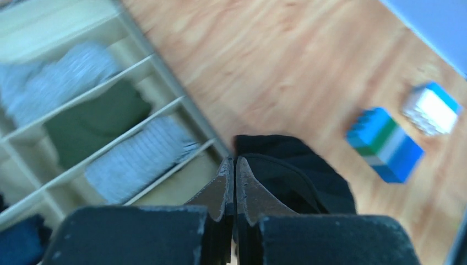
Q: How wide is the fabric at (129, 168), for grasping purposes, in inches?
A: 2.0 in
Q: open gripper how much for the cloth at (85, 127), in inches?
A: 1.9 in
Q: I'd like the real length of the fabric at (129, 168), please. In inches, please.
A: 4.0 in
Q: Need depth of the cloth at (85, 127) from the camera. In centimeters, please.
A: 23.1 cm
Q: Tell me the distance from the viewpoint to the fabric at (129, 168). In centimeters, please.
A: 23.3 cm
